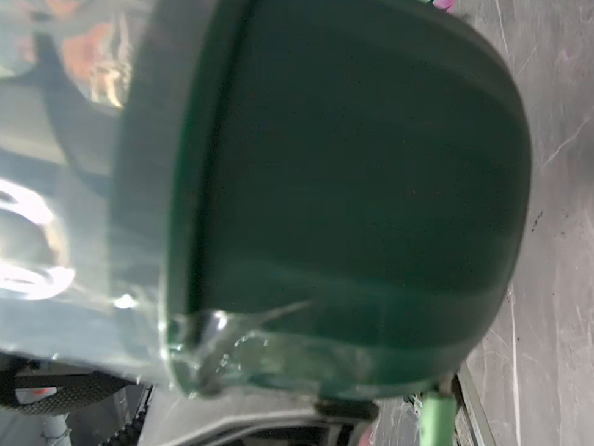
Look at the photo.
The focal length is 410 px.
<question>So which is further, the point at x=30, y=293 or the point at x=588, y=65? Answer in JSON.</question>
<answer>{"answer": "point at x=588, y=65"}</answer>
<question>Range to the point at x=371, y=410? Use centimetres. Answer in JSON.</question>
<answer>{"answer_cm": 11.9}</answer>
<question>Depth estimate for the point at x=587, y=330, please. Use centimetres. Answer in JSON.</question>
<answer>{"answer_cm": 19.9}</answer>
